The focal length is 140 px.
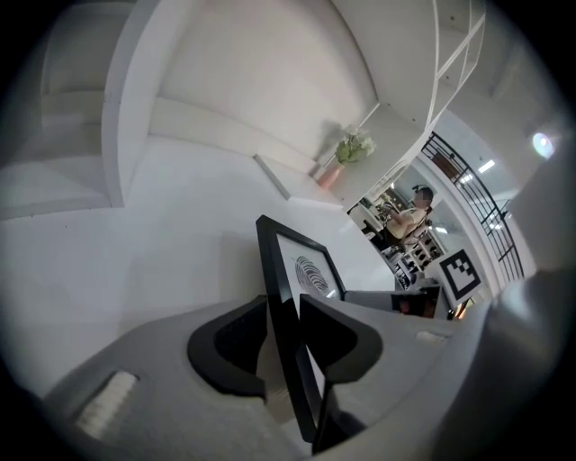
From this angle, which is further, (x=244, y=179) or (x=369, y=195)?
(x=369, y=195)

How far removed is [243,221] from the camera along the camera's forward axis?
0.191m

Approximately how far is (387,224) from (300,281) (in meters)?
1.790

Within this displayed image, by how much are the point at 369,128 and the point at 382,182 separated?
1.250 metres

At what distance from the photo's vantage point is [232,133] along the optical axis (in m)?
0.295

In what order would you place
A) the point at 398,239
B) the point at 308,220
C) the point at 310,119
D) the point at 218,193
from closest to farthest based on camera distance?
1. the point at 218,193
2. the point at 308,220
3. the point at 310,119
4. the point at 398,239

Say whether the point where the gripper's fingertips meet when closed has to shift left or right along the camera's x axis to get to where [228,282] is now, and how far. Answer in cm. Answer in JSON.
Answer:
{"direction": "left", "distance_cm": 6.5}

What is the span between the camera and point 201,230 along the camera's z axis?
0.142m

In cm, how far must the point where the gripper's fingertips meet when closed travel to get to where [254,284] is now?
5.1

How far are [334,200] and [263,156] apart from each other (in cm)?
34.4

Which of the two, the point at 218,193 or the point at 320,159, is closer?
the point at 218,193

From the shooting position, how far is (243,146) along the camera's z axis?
0.340m

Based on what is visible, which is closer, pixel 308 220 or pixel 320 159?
pixel 308 220

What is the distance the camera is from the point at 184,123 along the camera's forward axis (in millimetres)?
210

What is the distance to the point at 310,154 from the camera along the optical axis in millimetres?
533

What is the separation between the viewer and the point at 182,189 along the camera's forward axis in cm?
15.8

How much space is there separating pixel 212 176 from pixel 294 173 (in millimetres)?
324

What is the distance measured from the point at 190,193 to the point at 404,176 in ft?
17.554

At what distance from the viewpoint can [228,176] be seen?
24.3 cm

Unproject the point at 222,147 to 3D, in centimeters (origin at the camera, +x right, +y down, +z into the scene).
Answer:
(-16.5, -21.5, 30.8)

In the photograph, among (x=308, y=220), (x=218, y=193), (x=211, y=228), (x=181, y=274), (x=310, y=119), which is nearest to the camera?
(x=181, y=274)

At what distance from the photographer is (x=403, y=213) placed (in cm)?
133.9

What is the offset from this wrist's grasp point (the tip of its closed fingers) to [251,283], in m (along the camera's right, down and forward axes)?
(-0.045, 0.005, 0.028)

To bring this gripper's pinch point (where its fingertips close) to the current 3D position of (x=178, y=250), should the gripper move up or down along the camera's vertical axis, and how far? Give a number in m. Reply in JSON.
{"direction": "up", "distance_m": 0.032}

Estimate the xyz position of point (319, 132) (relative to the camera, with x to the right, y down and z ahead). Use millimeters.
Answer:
(133, -371, 453)

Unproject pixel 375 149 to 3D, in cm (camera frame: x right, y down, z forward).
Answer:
(39.1, -34.6, 47.7)

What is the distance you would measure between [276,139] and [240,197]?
0.289 meters
